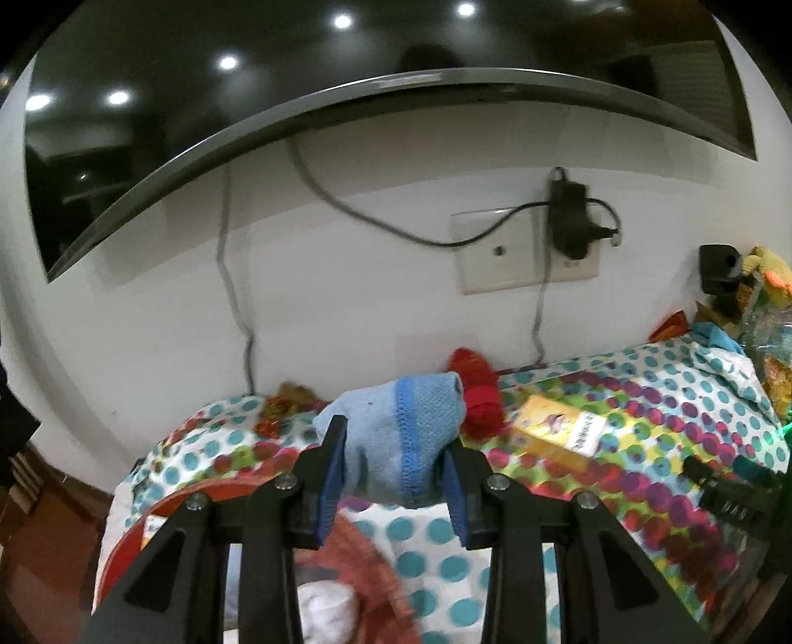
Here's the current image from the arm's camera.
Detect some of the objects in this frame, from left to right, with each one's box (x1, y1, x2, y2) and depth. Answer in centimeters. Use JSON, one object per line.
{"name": "red cloth bundle", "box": [447, 347, 504, 441], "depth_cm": 27.9}
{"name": "white wall outlet", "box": [450, 209, 599, 294], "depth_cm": 28.9}
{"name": "yellow box", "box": [511, 394, 607, 471], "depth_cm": 23.3}
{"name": "black power adapter", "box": [547, 168, 620, 260], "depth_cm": 22.6}

